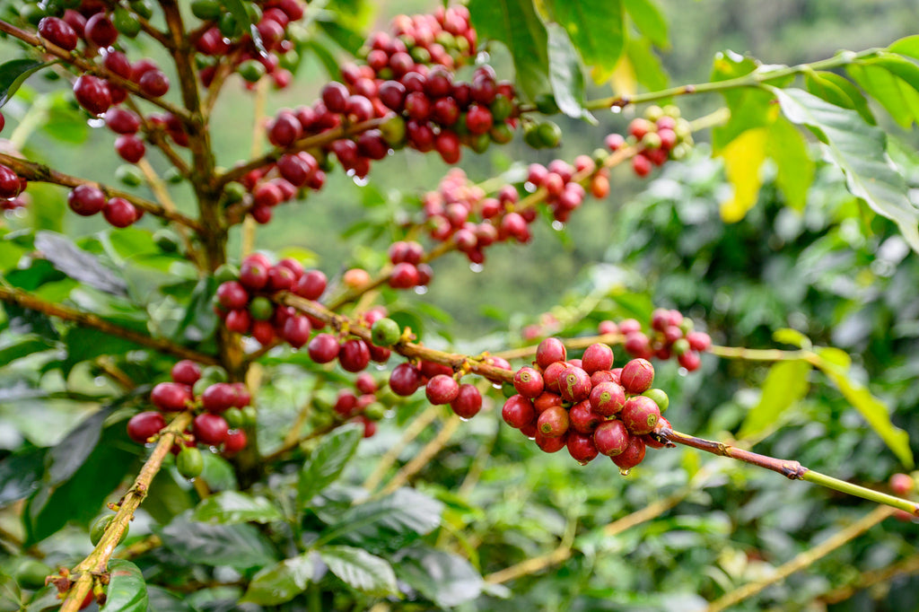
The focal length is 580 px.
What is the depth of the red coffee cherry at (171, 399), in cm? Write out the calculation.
Endpoints: (150, 396), (191, 396)
Actual size ≈ 2.5 cm
Size in the image = 191 − 150 = 41 px
Depth = focal length × actual size ÷ size in the image = 580 × 2.5 ÷ 41 = 35.4 cm
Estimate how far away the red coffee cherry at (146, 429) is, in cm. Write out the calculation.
Endpoints: (130, 437), (160, 412)
Actual size ≈ 2.3 cm
Size in the image = √((160 − 130)² + (437 − 412)²) = 39 px
Depth = focal length × actual size ÷ size in the image = 580 × 2.3 ÷ 39 = 34.2 cm
